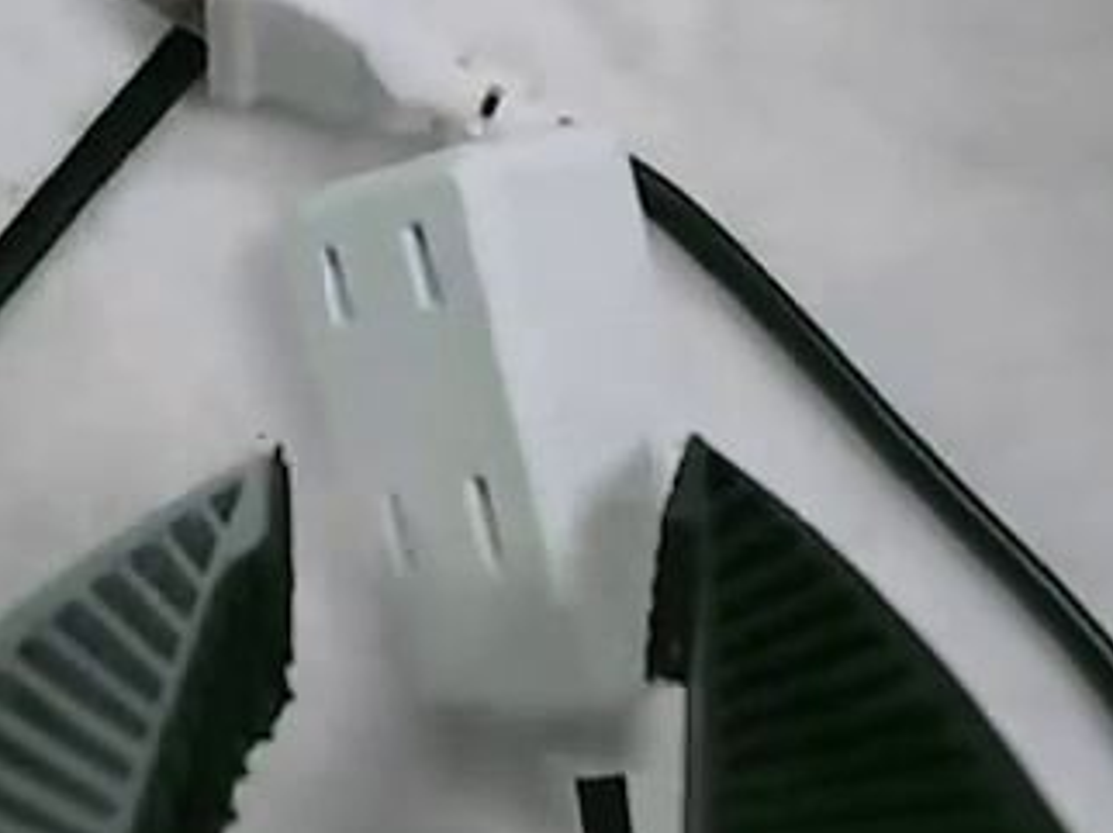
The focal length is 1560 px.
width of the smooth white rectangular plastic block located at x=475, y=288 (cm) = 3.2
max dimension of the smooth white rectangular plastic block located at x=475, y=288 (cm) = 5.2
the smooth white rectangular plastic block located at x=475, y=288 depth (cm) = 13.8
